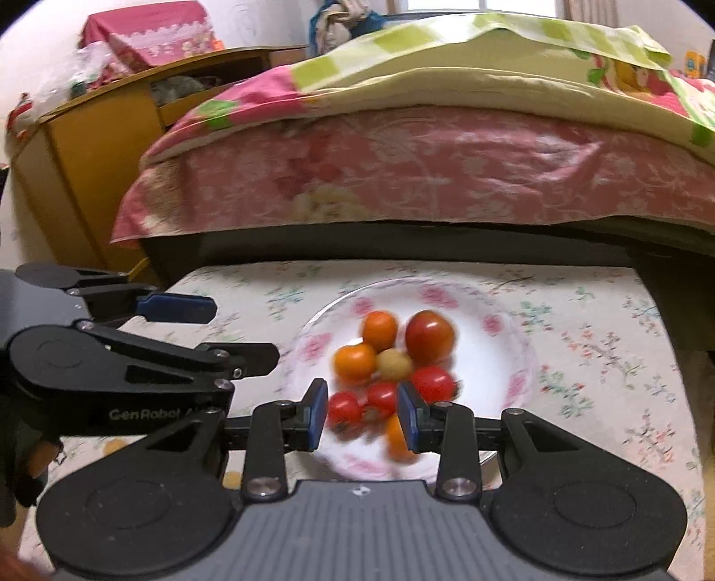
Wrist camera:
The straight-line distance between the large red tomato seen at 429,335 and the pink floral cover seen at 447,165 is 6.6 inches.
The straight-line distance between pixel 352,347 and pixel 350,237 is 6.2 inches.
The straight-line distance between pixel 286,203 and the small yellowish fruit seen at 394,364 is 8.9 inches.
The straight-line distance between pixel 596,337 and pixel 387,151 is 10.4 inches.
